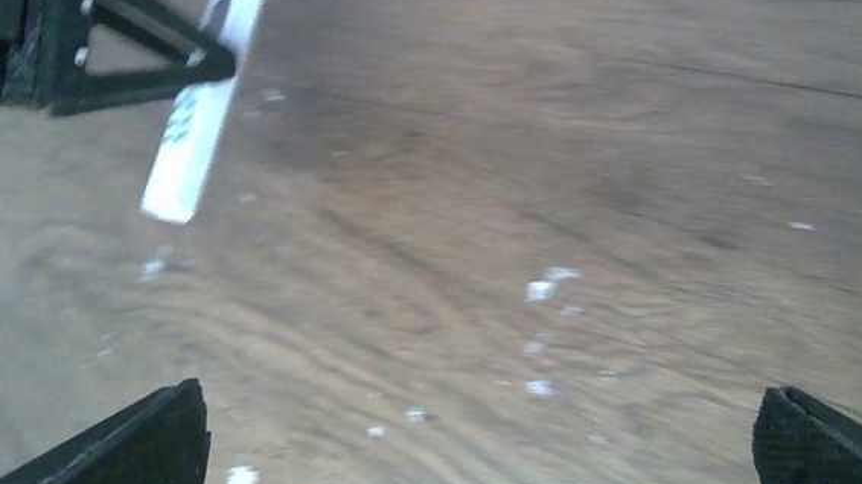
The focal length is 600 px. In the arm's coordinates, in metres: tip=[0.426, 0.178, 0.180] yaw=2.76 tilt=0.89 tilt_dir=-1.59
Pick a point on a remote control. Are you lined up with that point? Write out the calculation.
Remote control: pixel (203, 136)
Going straight down, the gripper lands at: (661, 437)
Error right in the picture ≈ -0.189 m
Error up in the picture ≈ 0.134 m
Picture right, in the arm's axes = (cos(yaw), sin(yaw)) = (cos(2.76), sin(2.76)) = (-0.928, 0.372)
Picture up, in the arm's axes = (-sin(yaw), cos(yaw)) = (-0.372, -0.928)
Move = error right × picture right + error up × picture up = -0.189 × (-0.928, 0.372) + 0.134 × (-0.372, -0.928) = (0.126, -0.195) m
Target = tip + move = (0.426, 0.178) + (0.126, -0.195) = (0.552, -0.017) m
Distance to move = √(0.126² + (-0.195)²) = 0.232 m
Lined up (within 0.02 m)? 0.232 ≥ 0.02, so no
